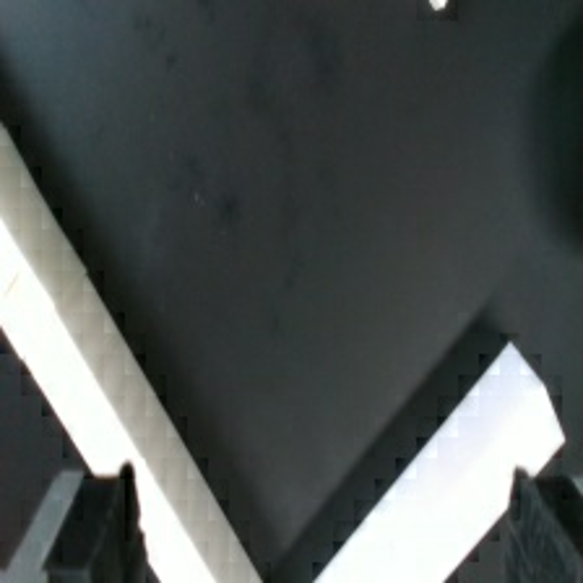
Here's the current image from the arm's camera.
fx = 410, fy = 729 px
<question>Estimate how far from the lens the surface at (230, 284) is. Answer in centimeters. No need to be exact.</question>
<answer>Approx. 20cm</answer>
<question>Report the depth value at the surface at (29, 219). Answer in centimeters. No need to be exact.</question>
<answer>Approx. 18cm</answer>
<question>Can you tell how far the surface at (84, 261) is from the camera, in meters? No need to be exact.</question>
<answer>Approx. 0.20m</answer>
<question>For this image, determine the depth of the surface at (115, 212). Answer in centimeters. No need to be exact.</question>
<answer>Approx. 19cm</answer>
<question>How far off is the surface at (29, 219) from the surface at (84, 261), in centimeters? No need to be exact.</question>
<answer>Approx. 3cm</answer>
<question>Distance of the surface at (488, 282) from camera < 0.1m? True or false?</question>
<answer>False</answer>
